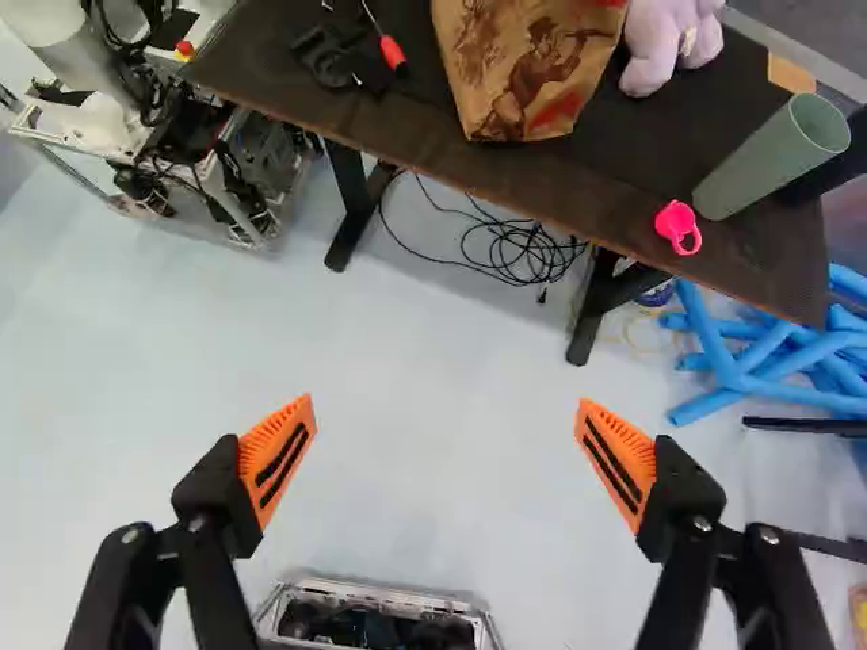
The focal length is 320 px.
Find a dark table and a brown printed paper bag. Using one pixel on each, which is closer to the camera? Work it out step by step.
Dark table: at (386, 133), depth ≈ 50.8 cm
Brown printed paper bag: at (527, 65), depth ≈ 40.1 cm
Comparison: 40.1 < 50.8
Answer: brown printed paper bag
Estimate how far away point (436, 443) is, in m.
1.024
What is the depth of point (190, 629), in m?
0.839
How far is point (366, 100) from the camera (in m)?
0.515
